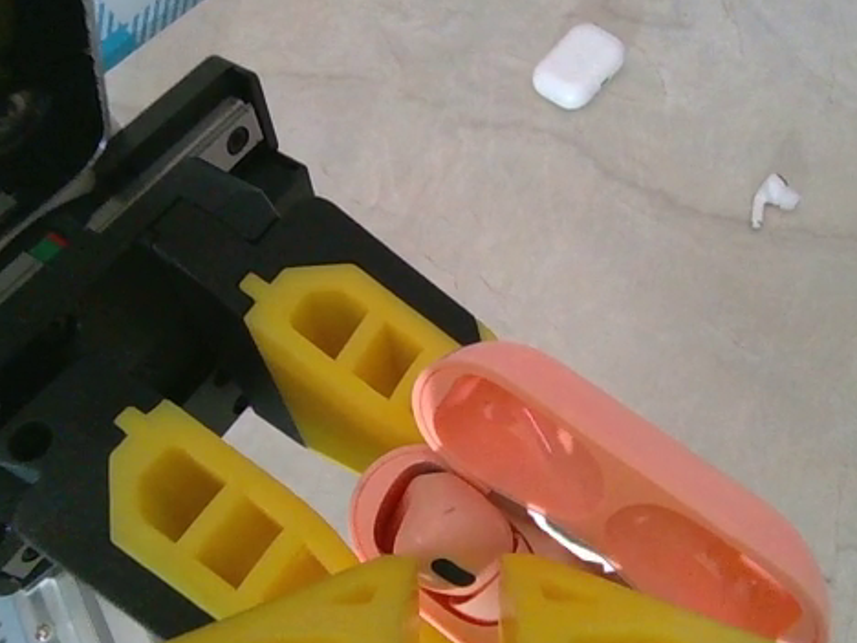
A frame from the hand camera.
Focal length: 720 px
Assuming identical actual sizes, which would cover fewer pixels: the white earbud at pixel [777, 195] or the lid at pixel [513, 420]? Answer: the white earbud
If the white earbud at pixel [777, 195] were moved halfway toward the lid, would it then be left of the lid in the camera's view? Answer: no
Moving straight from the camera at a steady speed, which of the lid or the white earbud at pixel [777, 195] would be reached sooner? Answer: the lid
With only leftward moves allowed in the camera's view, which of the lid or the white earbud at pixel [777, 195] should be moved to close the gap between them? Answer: the white earbud
